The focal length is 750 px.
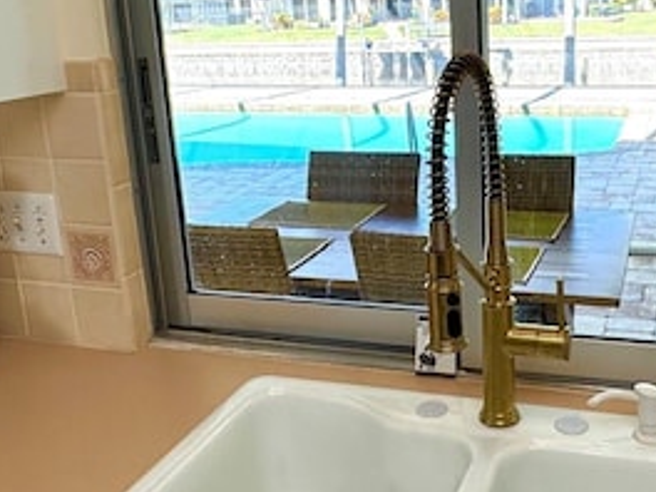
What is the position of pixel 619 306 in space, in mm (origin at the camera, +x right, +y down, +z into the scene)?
(490, 101, 1197)

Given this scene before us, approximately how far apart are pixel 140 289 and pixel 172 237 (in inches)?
4.1

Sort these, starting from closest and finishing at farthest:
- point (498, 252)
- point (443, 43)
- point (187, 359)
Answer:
point (498, 252) < point (443, 43) < point (187, 359)

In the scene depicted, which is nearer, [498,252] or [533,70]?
[498,252]

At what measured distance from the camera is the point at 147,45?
130 centimetres

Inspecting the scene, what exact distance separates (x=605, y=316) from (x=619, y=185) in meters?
0.36

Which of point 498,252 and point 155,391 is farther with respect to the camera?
point 155,391

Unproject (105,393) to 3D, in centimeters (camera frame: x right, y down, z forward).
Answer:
(-34, 22, 127)

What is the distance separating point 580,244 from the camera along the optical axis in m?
1.32

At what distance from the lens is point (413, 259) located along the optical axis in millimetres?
1321

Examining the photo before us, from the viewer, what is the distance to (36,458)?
1.12 metres

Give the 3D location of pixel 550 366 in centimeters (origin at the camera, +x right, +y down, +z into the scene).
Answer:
(35, 18, 113)

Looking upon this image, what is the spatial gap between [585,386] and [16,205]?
1009 mm

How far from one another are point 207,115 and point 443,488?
80 cm

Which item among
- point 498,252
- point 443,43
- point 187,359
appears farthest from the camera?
point 187,359

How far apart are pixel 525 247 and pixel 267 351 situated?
1.57 ft

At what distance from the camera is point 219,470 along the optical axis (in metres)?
1.10

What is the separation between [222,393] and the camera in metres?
1.22

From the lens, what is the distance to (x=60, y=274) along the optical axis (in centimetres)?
141

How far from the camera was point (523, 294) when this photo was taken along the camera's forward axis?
1.10 meters

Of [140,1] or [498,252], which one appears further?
[140,1]

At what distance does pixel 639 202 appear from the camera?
147cm

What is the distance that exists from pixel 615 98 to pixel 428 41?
466 mm
